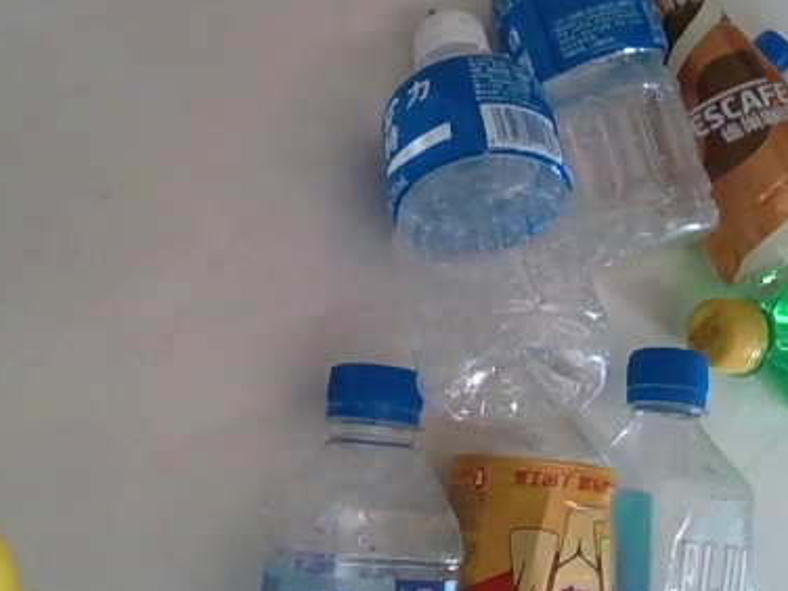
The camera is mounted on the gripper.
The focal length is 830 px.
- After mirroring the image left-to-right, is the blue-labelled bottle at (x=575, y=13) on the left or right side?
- left
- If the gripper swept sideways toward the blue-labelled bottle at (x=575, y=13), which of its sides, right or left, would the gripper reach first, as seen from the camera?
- left
